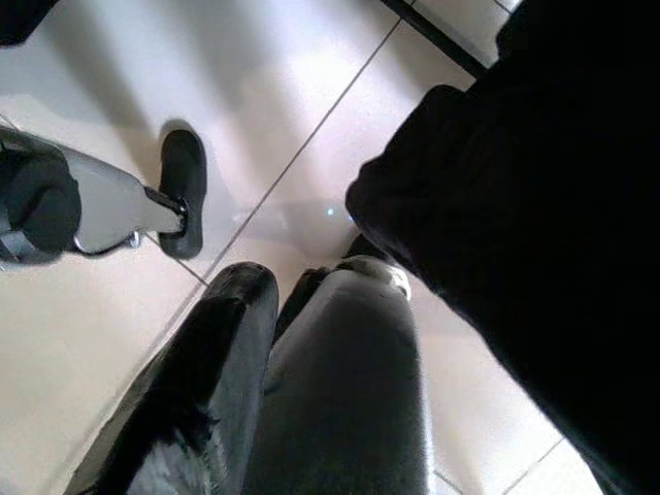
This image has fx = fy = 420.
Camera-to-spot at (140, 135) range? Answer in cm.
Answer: 59.8
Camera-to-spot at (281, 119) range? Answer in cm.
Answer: 57.3
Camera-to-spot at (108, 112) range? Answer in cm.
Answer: 59.1
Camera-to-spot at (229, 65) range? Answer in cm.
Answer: 56.0
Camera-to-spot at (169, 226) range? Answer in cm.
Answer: 54.4
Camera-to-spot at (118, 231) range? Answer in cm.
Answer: 42.2
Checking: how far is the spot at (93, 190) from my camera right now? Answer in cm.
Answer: 36.9
